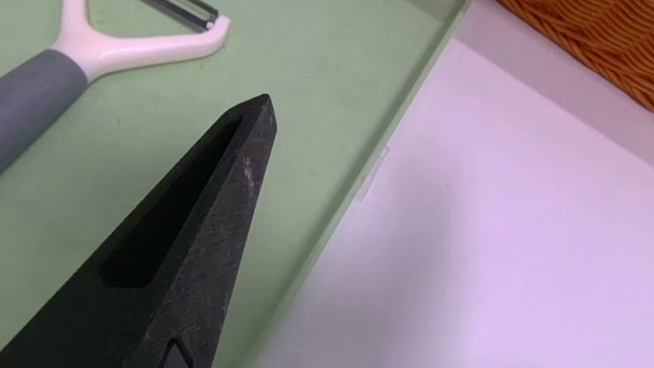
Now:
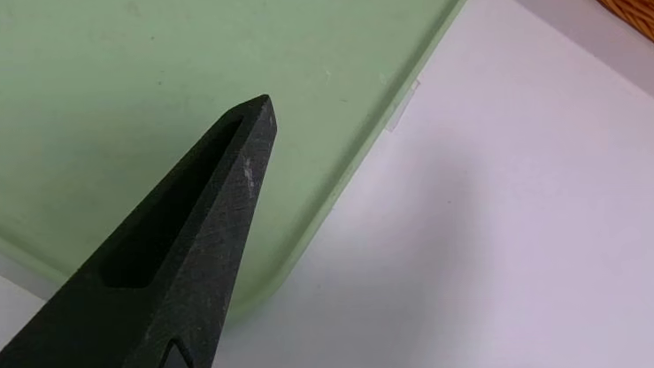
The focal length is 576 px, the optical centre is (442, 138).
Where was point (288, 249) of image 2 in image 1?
[255, 334]
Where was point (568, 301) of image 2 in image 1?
[541, 367]
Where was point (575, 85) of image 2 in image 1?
[546, 141]
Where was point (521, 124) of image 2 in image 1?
[492, 185]
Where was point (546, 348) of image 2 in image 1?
out of view
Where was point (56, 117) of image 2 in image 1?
[19, 210]
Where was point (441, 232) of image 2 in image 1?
[411, 304]
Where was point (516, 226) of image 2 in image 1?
[487, 292]
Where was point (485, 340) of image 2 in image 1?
out of view
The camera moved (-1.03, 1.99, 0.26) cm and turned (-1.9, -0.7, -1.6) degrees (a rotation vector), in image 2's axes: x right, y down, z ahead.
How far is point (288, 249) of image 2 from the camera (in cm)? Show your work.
Same point in image 1: (255, 334)
Lens distortion: small
With the camera's turn undone = (255, 334) rotated by (1.9, 0.7, 1.6) degrees = (260, 307)
Shift in y = 307 - 249 = 58 px
Pixels from centre = 307 - 138 = 169 px
Depth = (focal length * move down - pixels from centre * move ahead) / shift = (576 * 1.99 - 169 * 0.26) / 58 = (1146.24 - 43.94) / 58 = 1102.3 / 58 = 19.0 cm
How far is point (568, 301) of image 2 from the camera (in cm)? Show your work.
Same point in image 1: (541, 367)
Lens distortion: small
With the camera's turn undone = (541, 367) rotated by (1.9, 0.7, 1.6) degrees = (541, 348)
Shift in y = 348 - 301 = 47 px
Pixels from centre = 348 - 138 = 210 px
Depth = (focal length * move down - pixels from centre * move ahead) / shift = (576 * 1.99 - 210 * 0.26) / 47 = (1146.24 - 54.6) / 47 = 1091.64 / 47 = 23.2 cm
